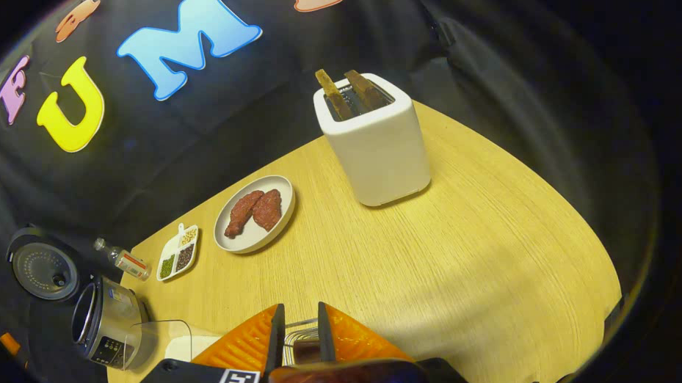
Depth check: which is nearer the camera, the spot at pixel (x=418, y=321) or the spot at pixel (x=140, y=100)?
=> The spot at pixel (x=418, y=321)
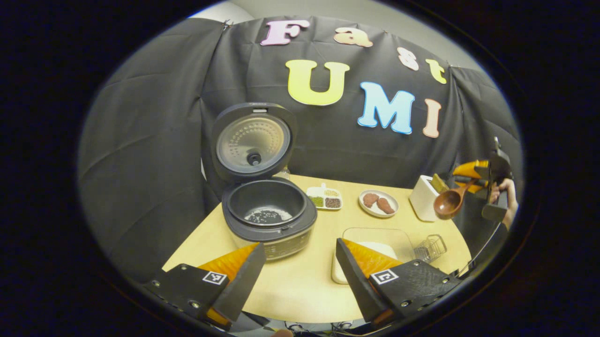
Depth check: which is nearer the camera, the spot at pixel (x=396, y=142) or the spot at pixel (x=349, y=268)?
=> The spot at pixel (x=349, y=268)
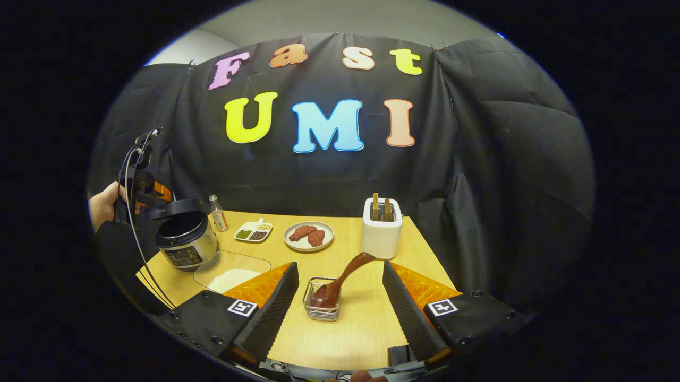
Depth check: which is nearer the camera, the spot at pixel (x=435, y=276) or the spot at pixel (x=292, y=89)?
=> The spot at pixel (x=435, y=276)
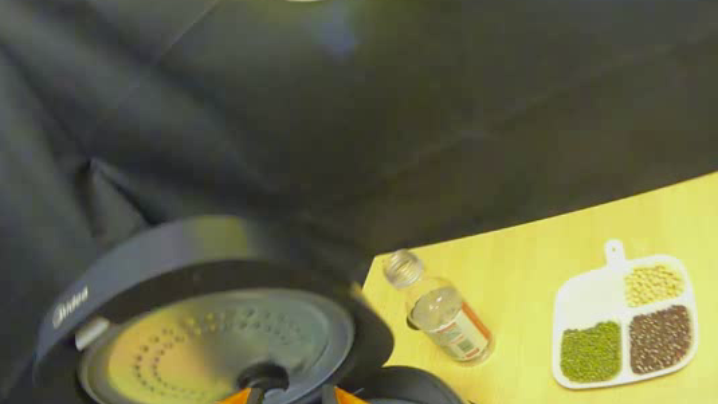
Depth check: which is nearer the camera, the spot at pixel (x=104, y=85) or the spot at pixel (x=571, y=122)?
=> The spot at pixel (x=571, y=122)
